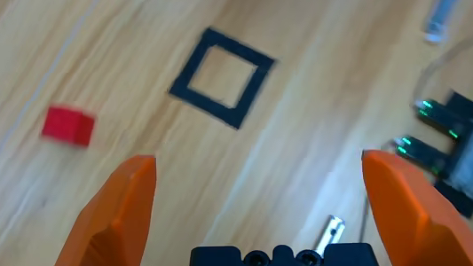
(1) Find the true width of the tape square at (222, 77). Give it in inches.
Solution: 3.9 in.
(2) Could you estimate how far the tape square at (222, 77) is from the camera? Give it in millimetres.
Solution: 437 mm.
